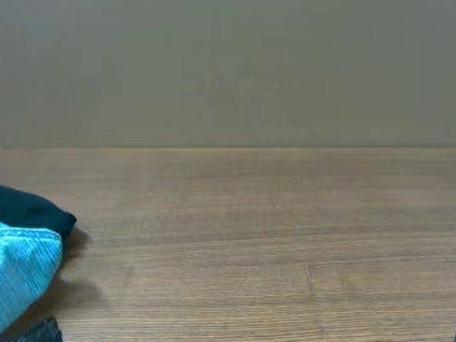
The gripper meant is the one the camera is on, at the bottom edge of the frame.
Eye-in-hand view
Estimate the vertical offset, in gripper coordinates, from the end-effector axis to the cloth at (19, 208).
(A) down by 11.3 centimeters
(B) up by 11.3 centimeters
A
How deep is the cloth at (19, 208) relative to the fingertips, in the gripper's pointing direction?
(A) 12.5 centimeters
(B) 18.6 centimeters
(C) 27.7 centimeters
C
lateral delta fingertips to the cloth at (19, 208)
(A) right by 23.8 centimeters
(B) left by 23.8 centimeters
B
